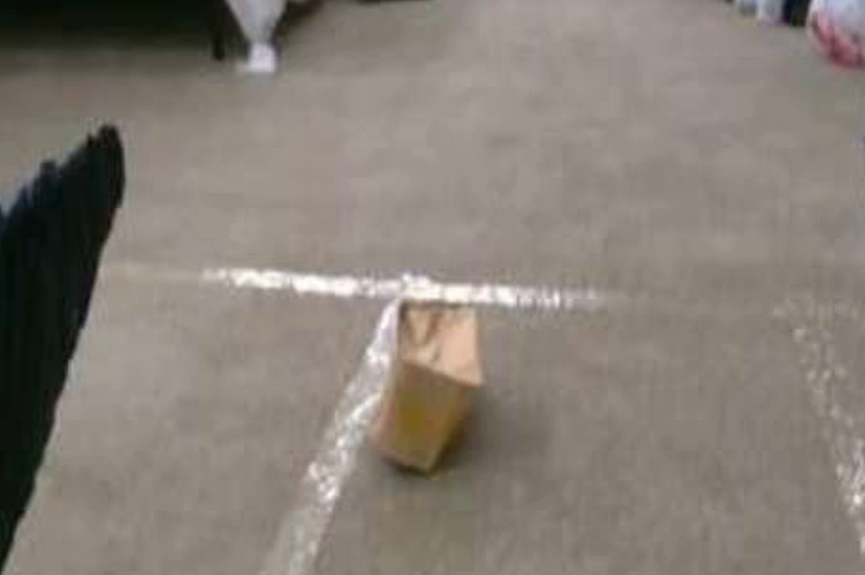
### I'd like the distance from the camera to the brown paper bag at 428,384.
About 91 cm

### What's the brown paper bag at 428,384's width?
About 9 cm

